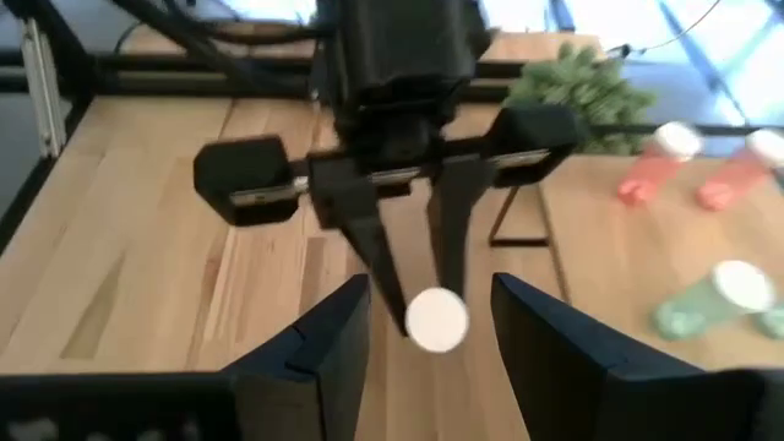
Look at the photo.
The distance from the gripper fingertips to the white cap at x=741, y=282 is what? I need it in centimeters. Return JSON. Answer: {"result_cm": 18.6}
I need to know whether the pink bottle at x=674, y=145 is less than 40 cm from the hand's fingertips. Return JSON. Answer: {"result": true}
